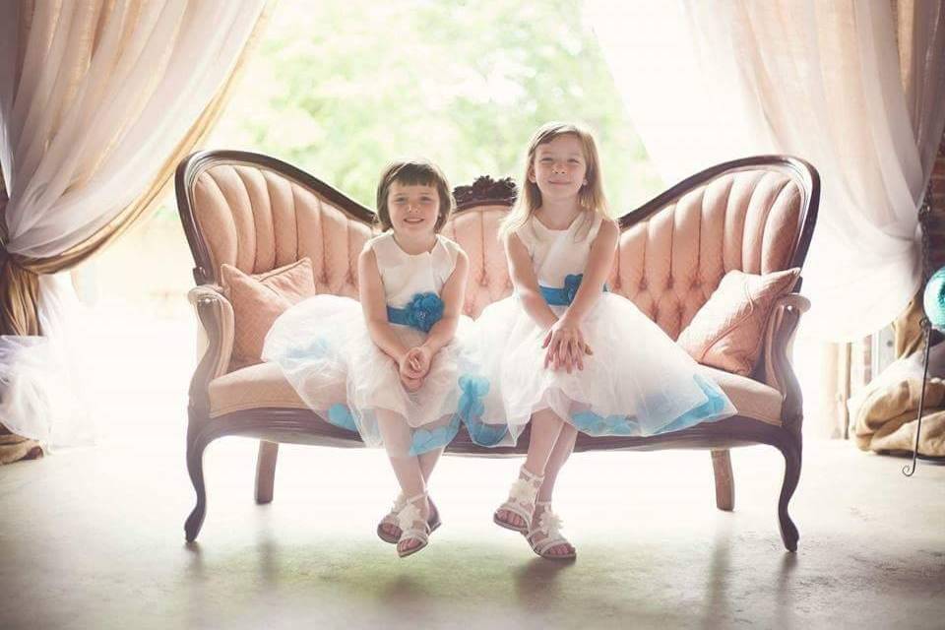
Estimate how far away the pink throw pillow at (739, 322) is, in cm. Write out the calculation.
Opposite edges: (794, 267), (740, 375)
Physical size ~ 31.2 cm
Size in pixels = sqrt((794 - 740)**2 + (375 - 267)**2) = 121 px
Focal length ~ 1050 px
Distance from the camera = focal length * physical size / size in pixels = 1050 * 31.2 / 121 = 270.7 cm
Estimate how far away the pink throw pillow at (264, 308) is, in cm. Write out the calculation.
Opposite edges: (234, 266), (234, 370)
Physical size ~ 27.8 cm
Size in pixels = 370 - 266 = 104 px
Distance from the camera = focal length * physical size / size in pixels = 1050 * 27.8 / 104 = 280.7 cm
